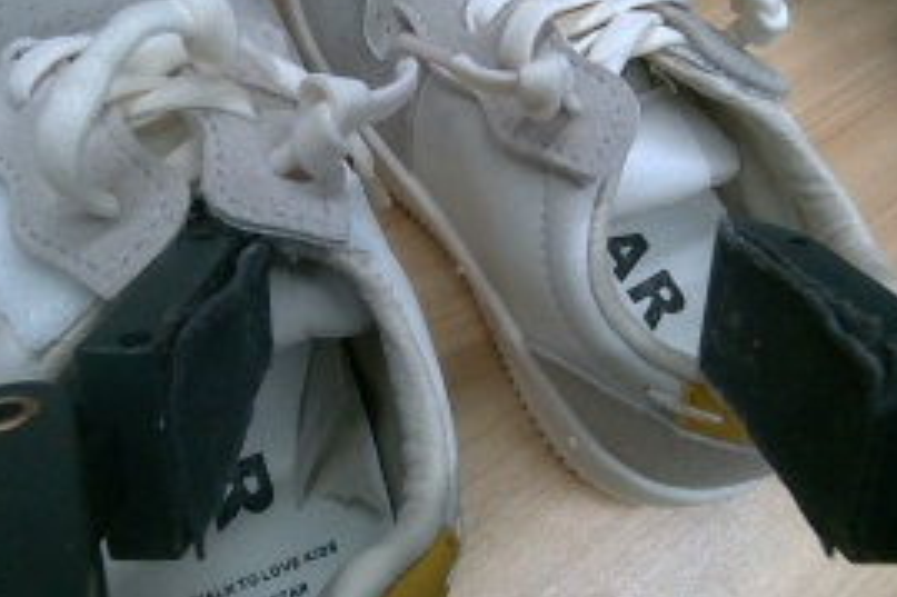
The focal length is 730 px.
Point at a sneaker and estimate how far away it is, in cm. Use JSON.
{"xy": [595, 131], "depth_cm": 11.8}
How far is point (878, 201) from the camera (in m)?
0.203
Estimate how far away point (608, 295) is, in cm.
11.8
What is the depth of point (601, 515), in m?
0.152
